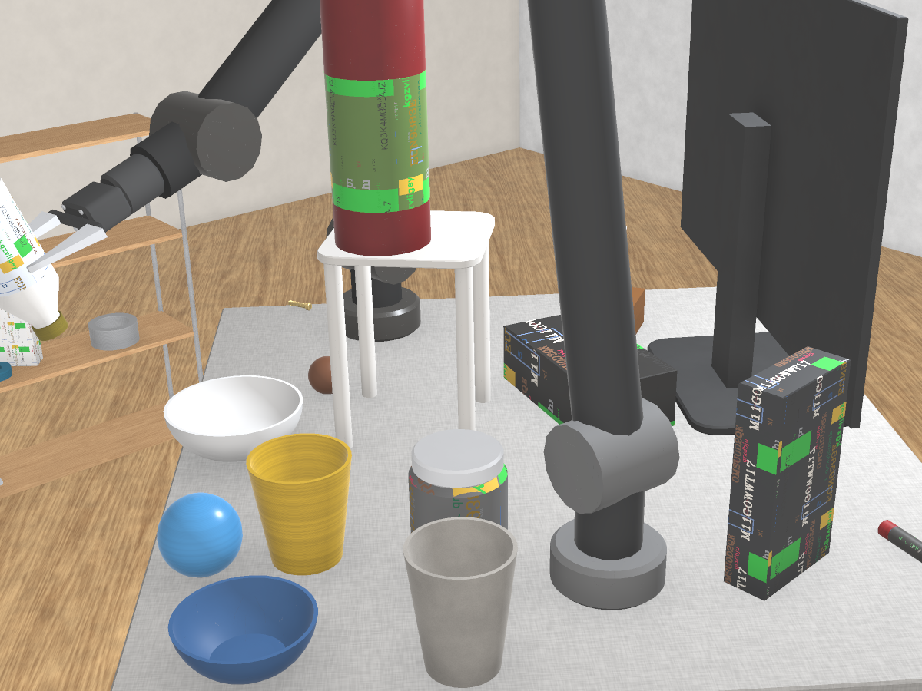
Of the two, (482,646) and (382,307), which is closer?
(482,646)

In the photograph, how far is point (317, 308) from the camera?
5.012 feet

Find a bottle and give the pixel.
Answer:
(22,284)

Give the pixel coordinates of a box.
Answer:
(784,470)

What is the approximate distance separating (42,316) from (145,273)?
9.774 ft

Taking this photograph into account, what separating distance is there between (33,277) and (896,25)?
29.17 inches

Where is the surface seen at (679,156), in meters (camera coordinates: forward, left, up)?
(4.710, -0.822, 0.712)

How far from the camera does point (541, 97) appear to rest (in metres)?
0.864

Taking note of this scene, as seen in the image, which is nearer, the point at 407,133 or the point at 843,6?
the point at 843,6

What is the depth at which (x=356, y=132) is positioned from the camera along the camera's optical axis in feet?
3.493

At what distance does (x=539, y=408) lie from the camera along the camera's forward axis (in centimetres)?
126.3

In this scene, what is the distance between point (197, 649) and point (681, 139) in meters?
4.041

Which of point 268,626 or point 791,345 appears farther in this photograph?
point 791,345

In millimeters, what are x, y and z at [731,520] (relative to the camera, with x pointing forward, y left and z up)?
(954, -206, -134)

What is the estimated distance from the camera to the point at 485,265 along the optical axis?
1.220 m

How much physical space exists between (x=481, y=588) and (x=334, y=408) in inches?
15.28

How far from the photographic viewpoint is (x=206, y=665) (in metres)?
0.842

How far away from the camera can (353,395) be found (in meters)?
1.302

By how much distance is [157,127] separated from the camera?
4.015 ft
